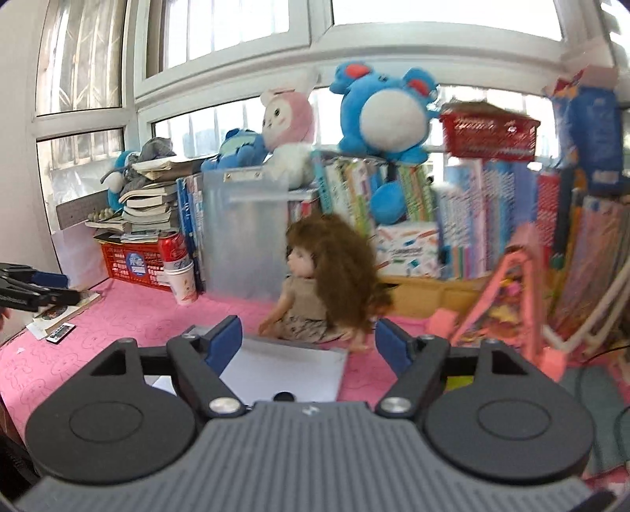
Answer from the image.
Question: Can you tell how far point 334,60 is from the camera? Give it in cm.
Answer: 61.7

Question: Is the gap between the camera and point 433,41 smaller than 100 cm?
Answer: yes

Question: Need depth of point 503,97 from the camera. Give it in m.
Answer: 0.523

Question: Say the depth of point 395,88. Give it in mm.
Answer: 510

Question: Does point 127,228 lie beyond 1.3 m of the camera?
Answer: no

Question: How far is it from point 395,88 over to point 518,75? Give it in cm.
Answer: 33.6

